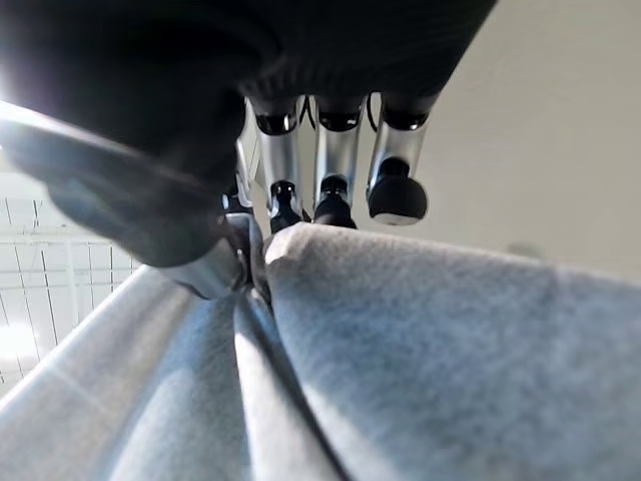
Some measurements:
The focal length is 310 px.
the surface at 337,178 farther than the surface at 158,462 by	9 centimetres.
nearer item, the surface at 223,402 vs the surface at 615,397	The surface at 615,397.
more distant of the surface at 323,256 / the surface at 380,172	The surface at 380,172.
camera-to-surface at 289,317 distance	8 centimetres.
